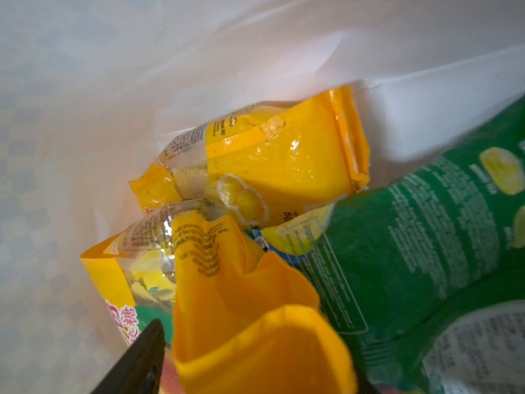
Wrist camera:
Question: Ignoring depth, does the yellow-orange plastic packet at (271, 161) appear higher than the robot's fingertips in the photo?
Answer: Yes.

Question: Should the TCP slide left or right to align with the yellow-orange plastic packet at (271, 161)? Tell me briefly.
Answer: Right.

